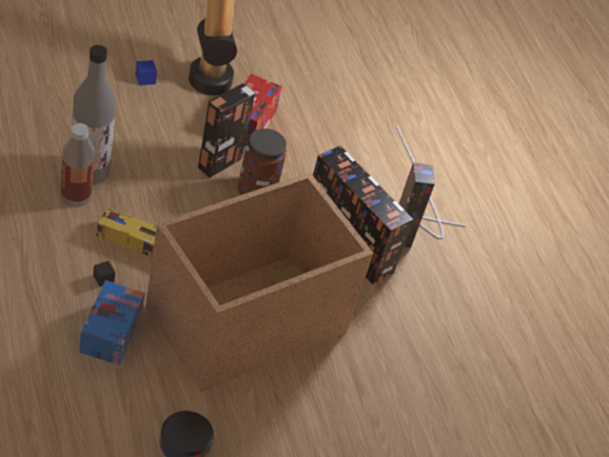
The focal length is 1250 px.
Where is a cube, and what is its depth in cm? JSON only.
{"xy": [146, 72], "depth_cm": 254.0}
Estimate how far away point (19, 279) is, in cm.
218.2
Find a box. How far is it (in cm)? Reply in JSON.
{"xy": [225, 129], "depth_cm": 234.8}
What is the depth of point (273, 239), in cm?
224.6
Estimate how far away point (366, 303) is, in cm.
228.7
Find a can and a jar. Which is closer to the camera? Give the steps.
Can: pixel (186, 435), depth ≈ 199.3 cm
Jar: pixel (262, 160), depth ≈ 231.3 cm
Compare the depths: 199.3 < 231.3
Closer to the camera: can
